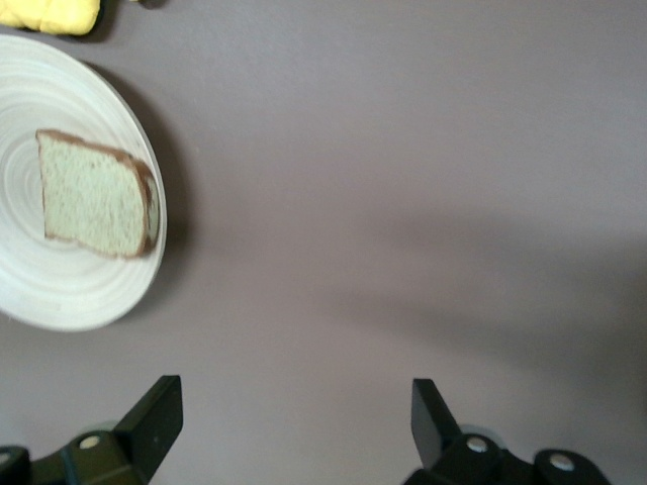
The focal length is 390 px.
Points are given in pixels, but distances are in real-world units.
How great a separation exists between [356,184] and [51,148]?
31.3 centimetres

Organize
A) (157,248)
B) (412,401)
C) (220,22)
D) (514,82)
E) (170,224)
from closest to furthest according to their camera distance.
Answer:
(412,401)
(514,82)
(220,22)
(157,248)
(170,224)

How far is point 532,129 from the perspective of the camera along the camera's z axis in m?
0.343

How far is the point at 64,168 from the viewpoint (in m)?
0.397

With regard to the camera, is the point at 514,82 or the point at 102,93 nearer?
the point at 514,82

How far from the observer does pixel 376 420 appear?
448mm

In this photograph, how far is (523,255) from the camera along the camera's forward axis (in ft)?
1.223

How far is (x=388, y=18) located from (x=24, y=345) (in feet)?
1.904

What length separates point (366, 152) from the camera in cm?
37.1

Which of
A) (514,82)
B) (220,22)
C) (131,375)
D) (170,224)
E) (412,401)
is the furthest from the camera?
(131,375)

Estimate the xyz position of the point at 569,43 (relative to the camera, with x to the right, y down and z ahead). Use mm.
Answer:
(202, -166, 322)

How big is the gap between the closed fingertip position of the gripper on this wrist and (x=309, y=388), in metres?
0.306

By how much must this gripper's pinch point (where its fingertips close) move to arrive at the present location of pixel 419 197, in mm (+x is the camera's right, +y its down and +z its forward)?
(100, -104, 210)

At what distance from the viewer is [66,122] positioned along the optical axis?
1.299ft

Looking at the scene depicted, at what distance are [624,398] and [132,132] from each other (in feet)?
1.814

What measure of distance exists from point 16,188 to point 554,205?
0.567 m

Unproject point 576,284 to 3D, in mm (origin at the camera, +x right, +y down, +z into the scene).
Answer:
(240, 39, 372)

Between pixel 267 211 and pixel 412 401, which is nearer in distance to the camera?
pixel 412 401

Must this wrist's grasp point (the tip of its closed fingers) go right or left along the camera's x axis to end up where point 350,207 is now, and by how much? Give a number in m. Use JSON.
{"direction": "right", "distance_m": 0.035}

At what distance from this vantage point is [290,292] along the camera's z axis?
423mm

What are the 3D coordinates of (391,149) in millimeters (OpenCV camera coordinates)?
(61, -89, 366)

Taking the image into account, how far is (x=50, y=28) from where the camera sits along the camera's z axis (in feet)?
1.210

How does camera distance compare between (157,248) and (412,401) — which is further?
(157,248)

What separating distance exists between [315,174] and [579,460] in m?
0.322

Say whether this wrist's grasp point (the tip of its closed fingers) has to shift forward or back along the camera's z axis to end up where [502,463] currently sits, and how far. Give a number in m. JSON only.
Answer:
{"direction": "back", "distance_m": 0.064}

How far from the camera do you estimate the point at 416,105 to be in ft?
1.158

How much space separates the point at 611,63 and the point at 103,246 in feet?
1.637
